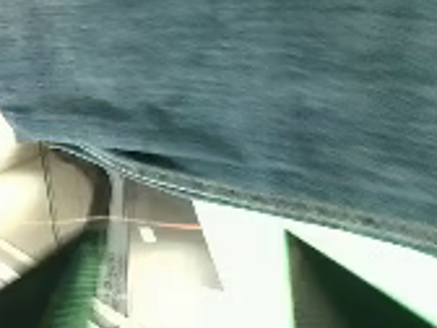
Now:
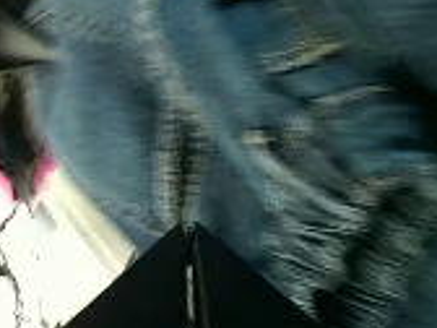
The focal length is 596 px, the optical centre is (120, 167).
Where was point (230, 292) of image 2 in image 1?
on the gripper
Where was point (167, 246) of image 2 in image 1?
on the gripper
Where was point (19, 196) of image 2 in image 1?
out of view
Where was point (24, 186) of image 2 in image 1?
out of view
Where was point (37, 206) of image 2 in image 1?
out of view
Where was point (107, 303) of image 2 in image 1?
on the gripper
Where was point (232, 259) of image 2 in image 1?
on the gripper
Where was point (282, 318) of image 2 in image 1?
on the gripper
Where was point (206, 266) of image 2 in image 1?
on the gripper
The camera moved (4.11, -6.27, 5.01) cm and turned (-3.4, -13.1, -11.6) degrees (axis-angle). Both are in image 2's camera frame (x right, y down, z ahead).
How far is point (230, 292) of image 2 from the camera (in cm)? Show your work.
Match in image 1: it moves with the camera, so can't triangulate
Depth: about 12.0 cm
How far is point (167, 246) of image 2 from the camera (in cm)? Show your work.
Match in image 1: it moves with the camera, so can't triangulate
Depth: about 14.6 cm
